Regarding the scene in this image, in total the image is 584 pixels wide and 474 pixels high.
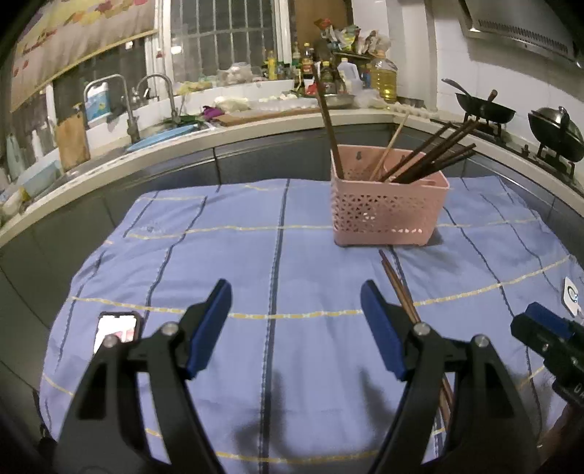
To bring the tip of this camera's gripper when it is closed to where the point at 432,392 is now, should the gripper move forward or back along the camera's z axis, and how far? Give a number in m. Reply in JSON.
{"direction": "back", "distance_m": 0.088}

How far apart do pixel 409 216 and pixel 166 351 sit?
302mm

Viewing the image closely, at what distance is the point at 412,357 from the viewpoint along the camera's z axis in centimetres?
6.1

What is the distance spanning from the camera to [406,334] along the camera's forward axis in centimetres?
7.1

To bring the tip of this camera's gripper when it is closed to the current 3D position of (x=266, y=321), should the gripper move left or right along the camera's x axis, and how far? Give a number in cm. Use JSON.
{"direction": "left", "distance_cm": 3.0}

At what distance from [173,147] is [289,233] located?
44.4 centimetres

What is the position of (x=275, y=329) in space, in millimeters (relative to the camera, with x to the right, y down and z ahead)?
(-21, 103, 218)

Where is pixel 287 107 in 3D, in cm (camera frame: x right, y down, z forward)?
(-2.8, -45.1, 74.0)

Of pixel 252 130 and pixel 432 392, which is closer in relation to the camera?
pixel 432 392

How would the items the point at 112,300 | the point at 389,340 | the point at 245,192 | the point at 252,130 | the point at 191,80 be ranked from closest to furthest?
the point at 389,340, the point at 112,300, the point at 245,192, the point at 252,130, the point at 191,80

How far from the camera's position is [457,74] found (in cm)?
78.4

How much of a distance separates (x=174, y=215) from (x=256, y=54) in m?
1.272

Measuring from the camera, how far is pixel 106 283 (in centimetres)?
25.0

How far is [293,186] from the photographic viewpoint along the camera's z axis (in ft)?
1.559

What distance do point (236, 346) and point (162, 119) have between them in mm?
1073

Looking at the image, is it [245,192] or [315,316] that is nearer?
[315,316]

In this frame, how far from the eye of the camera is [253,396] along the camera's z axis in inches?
6.31

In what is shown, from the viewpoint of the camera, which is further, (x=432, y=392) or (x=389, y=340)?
(x=389, y=340)

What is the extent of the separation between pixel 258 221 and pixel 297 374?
248 mm

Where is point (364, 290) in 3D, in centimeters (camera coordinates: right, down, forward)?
(3.7, 3.2, 11.3)

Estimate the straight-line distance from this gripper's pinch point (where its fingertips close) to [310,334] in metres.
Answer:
0.110

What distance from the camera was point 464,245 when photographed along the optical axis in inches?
11.78

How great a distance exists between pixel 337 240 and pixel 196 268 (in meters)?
0.200

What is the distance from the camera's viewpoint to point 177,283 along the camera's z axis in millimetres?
261

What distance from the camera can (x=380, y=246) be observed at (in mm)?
312

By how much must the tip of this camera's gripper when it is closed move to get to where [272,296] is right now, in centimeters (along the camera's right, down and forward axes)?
(-2.6, 4.1, 12.0)

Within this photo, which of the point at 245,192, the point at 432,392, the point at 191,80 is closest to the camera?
the point at 432,392
